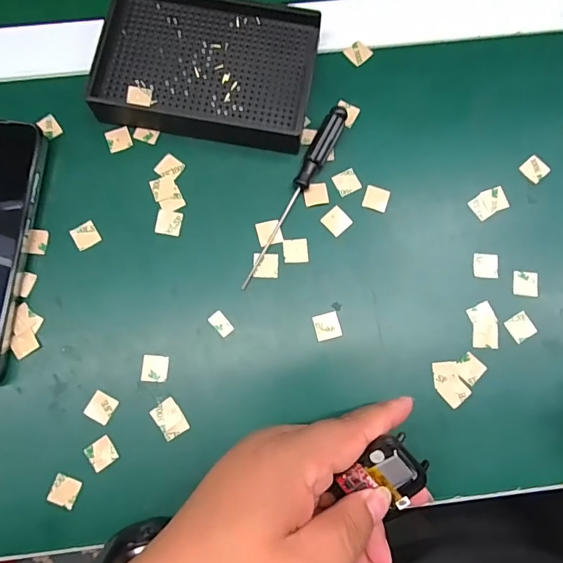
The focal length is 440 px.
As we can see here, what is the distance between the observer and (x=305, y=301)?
0.900 ft

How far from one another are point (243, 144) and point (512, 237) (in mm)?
188

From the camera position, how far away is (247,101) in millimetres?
286

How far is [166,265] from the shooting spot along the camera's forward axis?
0.279 metres

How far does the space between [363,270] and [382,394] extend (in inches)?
3.05

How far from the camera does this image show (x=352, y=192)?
28.8 cm

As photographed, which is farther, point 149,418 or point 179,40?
point 179,40

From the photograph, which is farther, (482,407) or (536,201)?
(536,201)

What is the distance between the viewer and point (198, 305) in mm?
274

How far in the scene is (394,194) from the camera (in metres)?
0.287

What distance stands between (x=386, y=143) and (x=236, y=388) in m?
0.188

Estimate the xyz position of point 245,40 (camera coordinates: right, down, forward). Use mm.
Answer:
(-24, -160, 294)

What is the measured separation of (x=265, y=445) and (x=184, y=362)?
9.0 centimetres

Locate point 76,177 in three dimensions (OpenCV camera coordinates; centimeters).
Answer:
(-13.6, -6.8, 29.3)

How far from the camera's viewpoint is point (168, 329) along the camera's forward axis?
27.1 centimetres

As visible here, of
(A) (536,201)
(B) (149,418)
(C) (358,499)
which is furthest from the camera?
(A) (536,201)

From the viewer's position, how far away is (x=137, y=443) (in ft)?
0.843

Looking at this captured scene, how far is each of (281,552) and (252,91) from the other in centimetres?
25.9

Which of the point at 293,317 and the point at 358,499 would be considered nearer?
the point at 358,499

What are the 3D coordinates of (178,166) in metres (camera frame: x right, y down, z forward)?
(-0.068, -0.076, 0.292)

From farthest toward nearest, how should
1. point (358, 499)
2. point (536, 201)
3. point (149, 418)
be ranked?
point (536, 201)
point (149, 418)
point (358, 499)

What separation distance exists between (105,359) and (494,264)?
0.250 metres

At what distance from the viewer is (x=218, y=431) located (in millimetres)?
259
